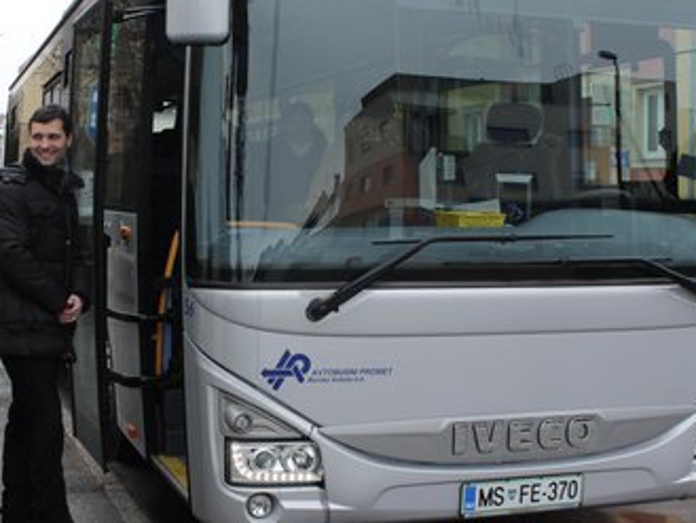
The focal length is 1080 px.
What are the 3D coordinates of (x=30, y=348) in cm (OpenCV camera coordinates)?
(-140, 38, 464)

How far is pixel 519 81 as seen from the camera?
4.31 meters

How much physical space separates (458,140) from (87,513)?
278 cm

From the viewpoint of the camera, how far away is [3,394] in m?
8.57

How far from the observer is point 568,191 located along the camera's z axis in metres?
4.35

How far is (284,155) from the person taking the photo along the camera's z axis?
3.96 metres

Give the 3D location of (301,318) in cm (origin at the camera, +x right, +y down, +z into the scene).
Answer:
(-17, 20, 387)

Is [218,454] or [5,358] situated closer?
[218,454]

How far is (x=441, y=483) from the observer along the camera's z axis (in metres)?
4.10

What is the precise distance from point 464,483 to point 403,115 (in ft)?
4.61

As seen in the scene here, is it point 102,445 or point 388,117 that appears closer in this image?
point 388,117

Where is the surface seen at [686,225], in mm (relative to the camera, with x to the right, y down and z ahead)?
(1351, -147, 4534)

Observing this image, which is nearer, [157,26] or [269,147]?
[269,147]

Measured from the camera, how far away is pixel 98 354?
491 centimetres

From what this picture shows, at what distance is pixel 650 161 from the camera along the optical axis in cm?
450

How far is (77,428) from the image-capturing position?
6.52m

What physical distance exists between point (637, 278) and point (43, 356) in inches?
99.0

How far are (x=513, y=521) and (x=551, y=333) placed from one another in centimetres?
168

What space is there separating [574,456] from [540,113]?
4.40 feet

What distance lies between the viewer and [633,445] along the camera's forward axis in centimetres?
443

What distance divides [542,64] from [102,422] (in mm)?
2518
